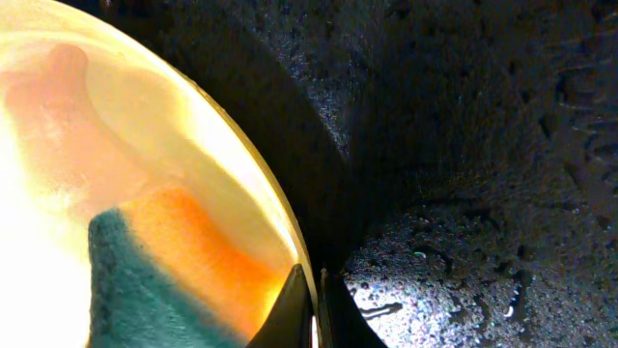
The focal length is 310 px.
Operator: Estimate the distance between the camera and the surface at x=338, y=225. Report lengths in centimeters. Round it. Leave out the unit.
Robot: 9
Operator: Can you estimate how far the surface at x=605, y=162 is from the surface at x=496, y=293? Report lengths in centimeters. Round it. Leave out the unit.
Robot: 4
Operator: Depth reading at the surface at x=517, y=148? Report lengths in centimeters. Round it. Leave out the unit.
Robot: 7
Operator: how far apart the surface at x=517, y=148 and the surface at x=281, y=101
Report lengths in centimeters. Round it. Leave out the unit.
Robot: 6
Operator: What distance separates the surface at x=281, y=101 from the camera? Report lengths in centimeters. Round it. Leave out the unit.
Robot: 9
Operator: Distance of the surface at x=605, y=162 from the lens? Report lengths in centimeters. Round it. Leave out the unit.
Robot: 7
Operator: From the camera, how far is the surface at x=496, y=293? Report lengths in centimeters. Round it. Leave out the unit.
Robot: 9
